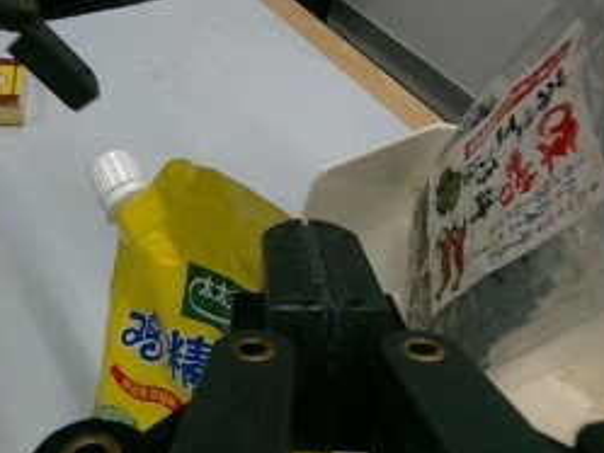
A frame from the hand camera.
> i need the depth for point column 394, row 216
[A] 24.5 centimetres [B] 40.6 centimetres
B
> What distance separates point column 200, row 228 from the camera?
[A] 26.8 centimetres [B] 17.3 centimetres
B
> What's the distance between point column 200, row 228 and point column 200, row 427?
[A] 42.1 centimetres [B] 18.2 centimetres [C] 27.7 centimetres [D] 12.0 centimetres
D
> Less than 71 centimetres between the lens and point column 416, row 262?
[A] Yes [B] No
A
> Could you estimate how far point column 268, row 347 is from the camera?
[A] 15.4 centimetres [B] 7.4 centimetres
B
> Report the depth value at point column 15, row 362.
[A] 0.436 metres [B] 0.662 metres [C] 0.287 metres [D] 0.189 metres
C
